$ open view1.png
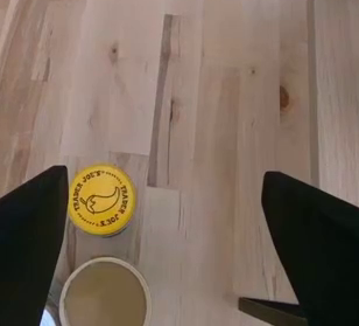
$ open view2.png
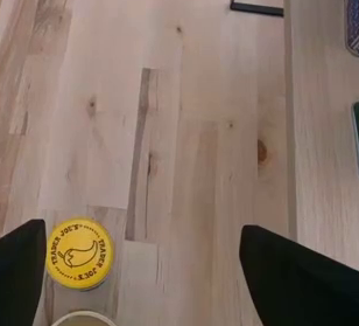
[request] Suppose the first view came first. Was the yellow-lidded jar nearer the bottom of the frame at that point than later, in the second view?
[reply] No
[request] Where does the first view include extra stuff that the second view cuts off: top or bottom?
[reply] Bottom
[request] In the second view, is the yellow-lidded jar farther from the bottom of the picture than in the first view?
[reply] No
